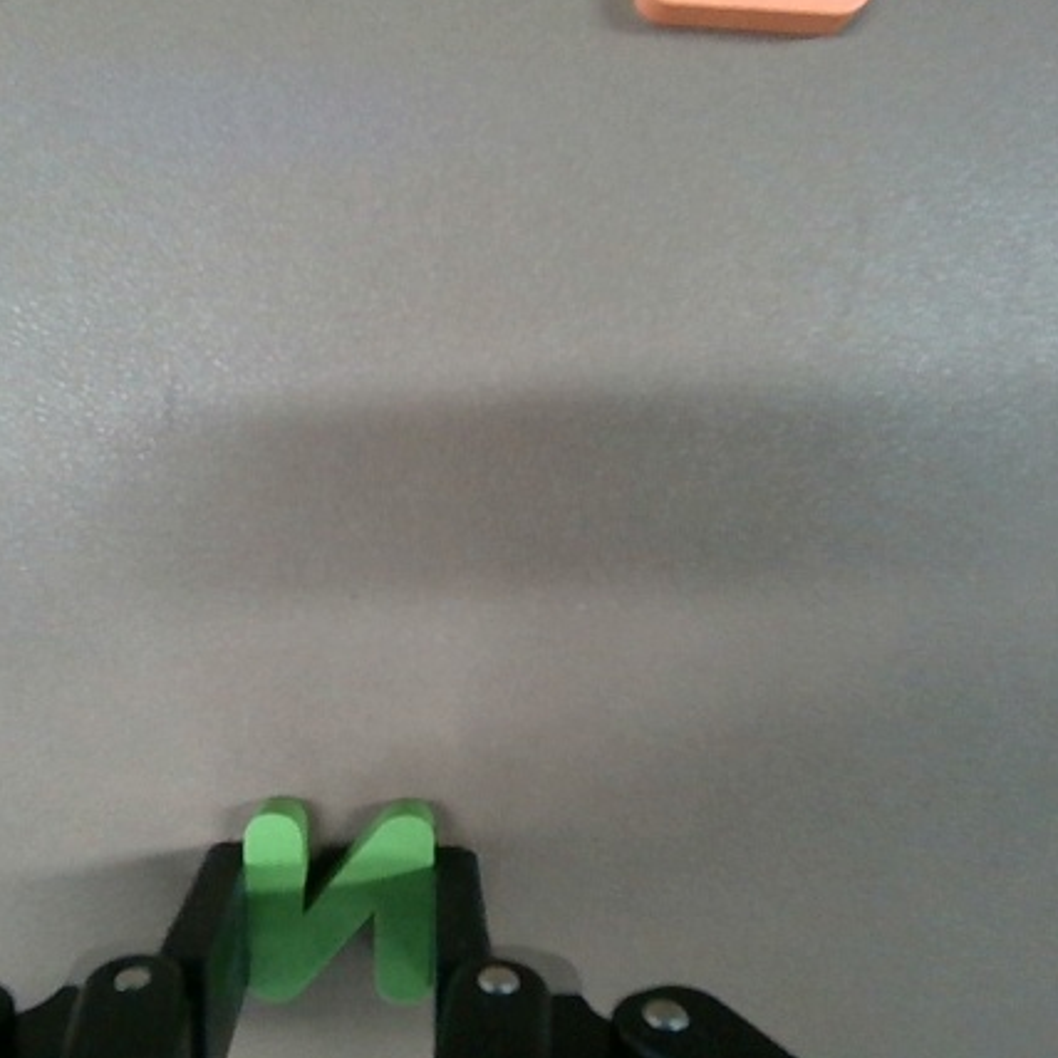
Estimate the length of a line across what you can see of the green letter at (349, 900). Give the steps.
Physical size ≈ 2.9 cm
Opposite edges: (249, 900), (434, 900)
Size in the image = 434 − 249 = 185 px
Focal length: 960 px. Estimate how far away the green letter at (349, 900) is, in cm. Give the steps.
Depth = focal length × physical size / size in the image = 960 × 2.9 / 185 = 15.0 cm
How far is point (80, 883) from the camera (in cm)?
15.7
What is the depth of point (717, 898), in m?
0.158
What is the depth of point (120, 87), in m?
0.139
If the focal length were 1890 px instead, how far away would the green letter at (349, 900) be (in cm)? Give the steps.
Depth = focal length × physical size / size in the image = 1890 × 2.9 / 185 = 29.6 cm
